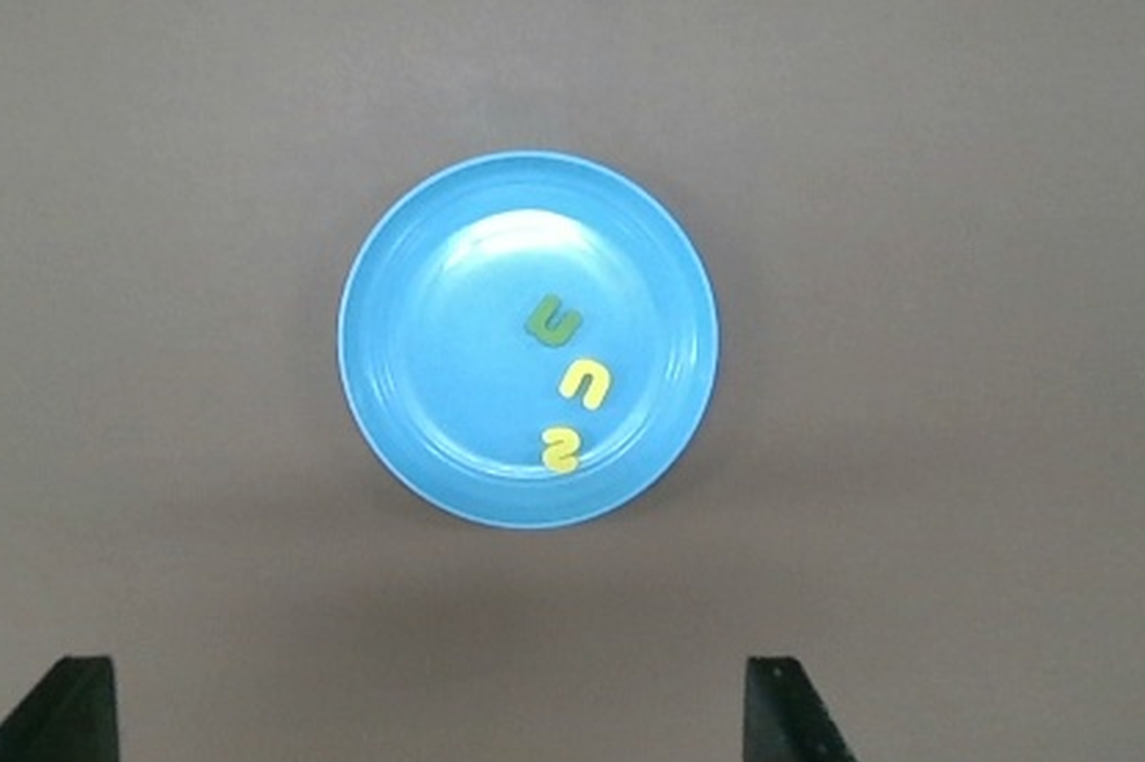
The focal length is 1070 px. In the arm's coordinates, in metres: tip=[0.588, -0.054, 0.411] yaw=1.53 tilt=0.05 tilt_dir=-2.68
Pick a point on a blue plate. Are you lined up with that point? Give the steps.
Blue plate: at (527, 306)
Going straight down, the gripper lands at: (501, 355)
Offset right in the picture ≈ 0.015 m
Offset up in the picture ≈ 0.026 m
Picture right, in the arm's axes = (cos(yaw), sin(yaw)) = (cos(1.53), sin(1.53)) = (0.041, 0.999)
Picture up, in the arm's axes = (-sin(yaw), cos(yaw)) = (-0.999, 0.041)
Move = offset right × picture right + offset up × picture up = 0.015 × (0.041, 0.999) + 0.026 × (-0.999, 0.041) = (-0.025, 0.016) m
Goal = tip + move = (0.588, -0.054) + (-0.025, 0.016) = (0.563, -0.038) m
Length of the move = √((-0.025)² + 0.016²) = 0.030 m
Lined up (within 0.02 m)? 0.030 ≥ 0.02, so no
